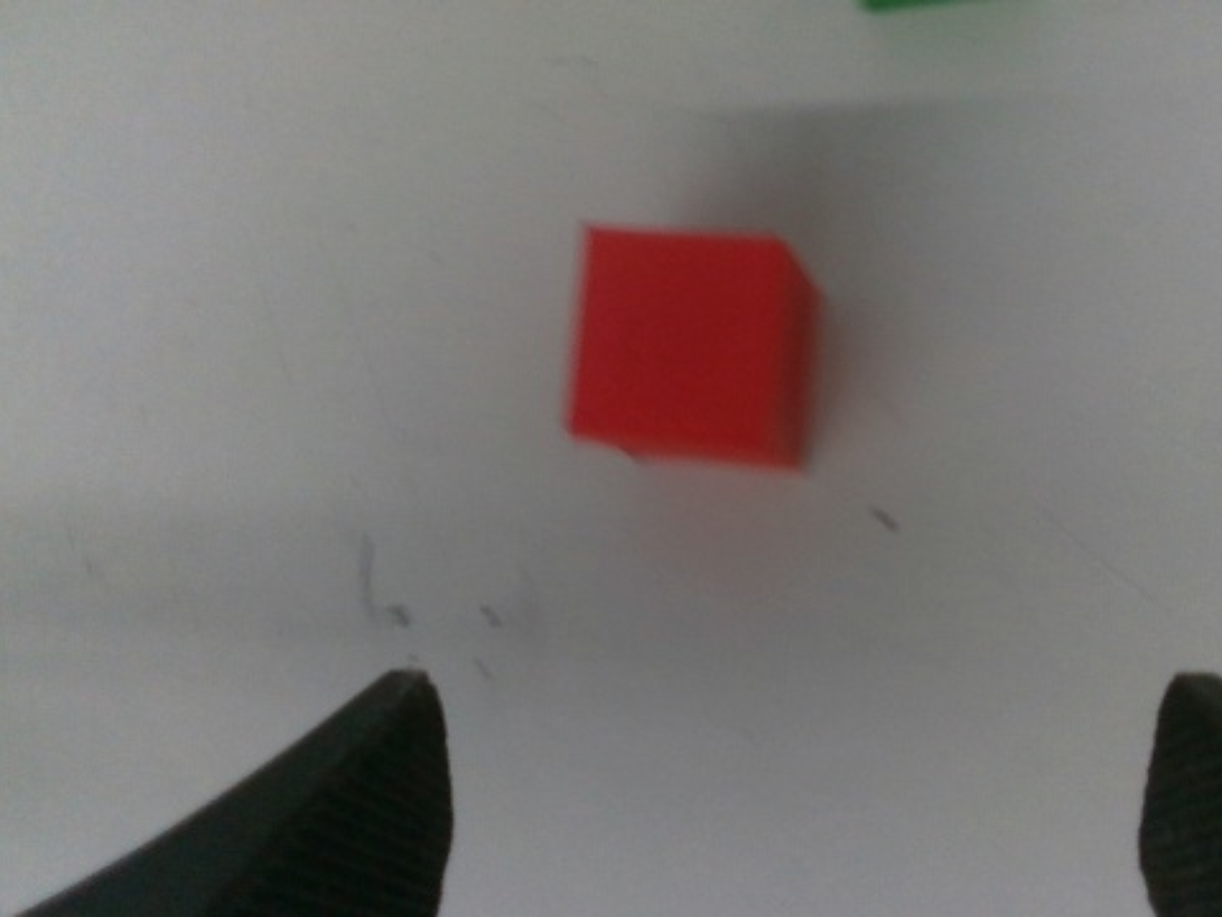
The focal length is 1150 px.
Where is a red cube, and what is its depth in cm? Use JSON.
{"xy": [698, 306], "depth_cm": 26.1}
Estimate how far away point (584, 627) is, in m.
0.319
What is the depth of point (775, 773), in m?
0.305
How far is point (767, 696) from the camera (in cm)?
30.7
